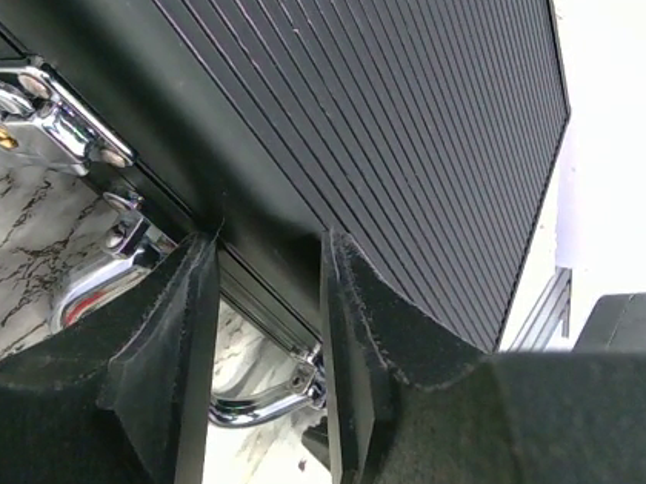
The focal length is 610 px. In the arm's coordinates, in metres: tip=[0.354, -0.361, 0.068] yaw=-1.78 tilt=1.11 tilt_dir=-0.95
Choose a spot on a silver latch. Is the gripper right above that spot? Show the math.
Silver latch: pixel (22, 117)
Spot straight below the gripper: (268, 246)
Error right in the picture ≈ -0.053 m
Error up in the picture ≈ 0.035 m
Picture right, in the arm's axes = (cos(yaw), sin(yaw)) = (cos(-1.78), sin(-1.78)) = (-0.208, -0.978)
Picture up, in the arm's axes = (-sin(yaw), cos(yaw)) = (0.978, -0.208)
Move = error right × picture right + error up × picture up = -0.053 × (-0.208, -0.978) + 0.035 × (0.978, -0.208) = (0.045, 0.045) m
Target = tip + move = (0.354, -0.361) + (0.045, 0.045) = (0.399, -0.316) m
Distance to move = √(0.045² + 0.045²) = 0.064 m
Lined up (within 0.02 m)? 0.064 ≥ 0.02, so no
